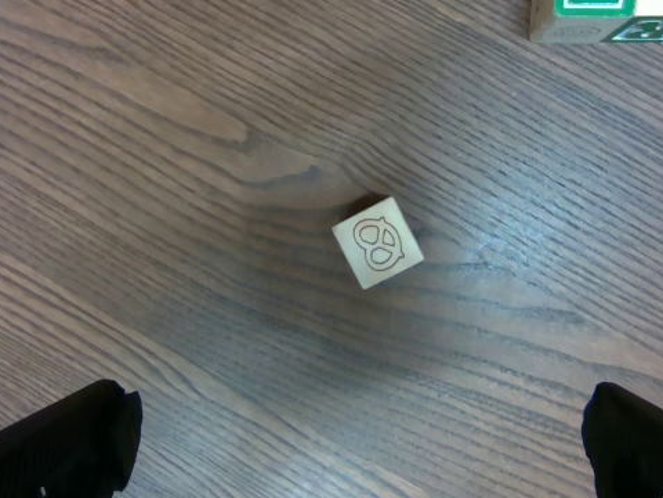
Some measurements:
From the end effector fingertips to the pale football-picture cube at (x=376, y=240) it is 4.1 inches.
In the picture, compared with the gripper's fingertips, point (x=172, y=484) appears lower.
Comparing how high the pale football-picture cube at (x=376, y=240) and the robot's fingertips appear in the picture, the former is higher.
